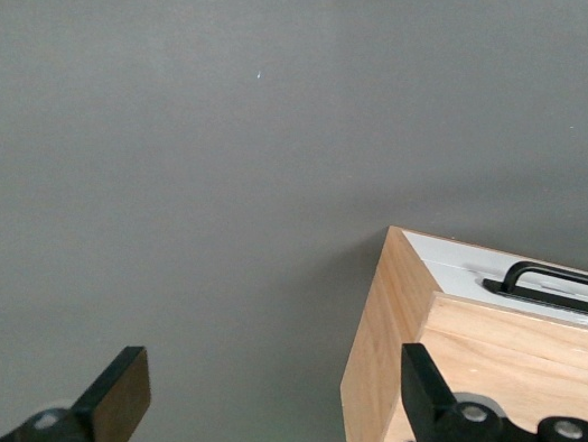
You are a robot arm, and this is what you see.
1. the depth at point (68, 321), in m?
0.627 meters, roughly.
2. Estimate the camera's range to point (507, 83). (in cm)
Estimated at 51.7 centimeters.
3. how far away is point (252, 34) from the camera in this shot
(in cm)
50.9 centimeters from the camera.
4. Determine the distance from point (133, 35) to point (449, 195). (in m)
~0.439 meters
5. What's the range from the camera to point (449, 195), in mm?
Looks like 560 millimeters.
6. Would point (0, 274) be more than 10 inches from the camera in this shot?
yes
